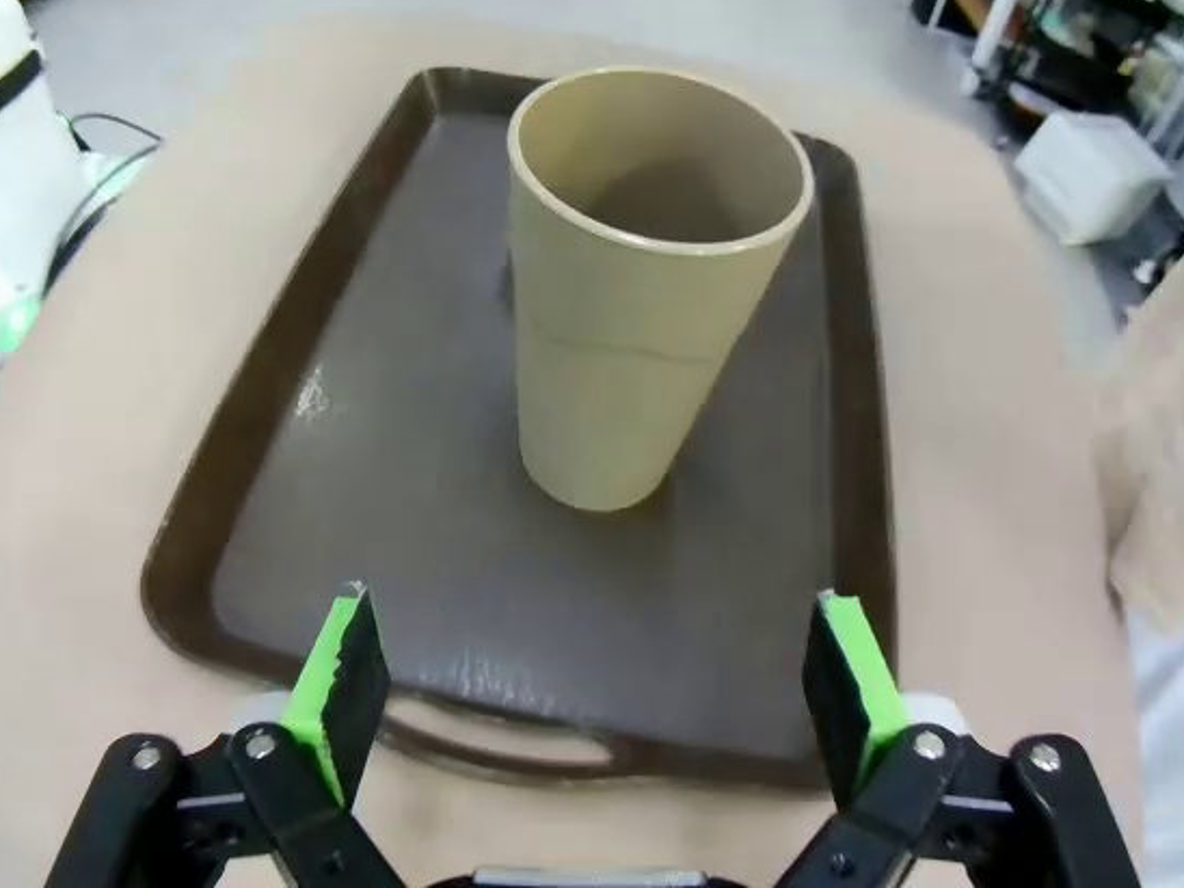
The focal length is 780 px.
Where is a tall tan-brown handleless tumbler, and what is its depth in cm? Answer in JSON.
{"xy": [664, 195], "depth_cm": 26.4}
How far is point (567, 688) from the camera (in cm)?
27.2
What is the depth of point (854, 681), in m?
0.110
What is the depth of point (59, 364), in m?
0.335
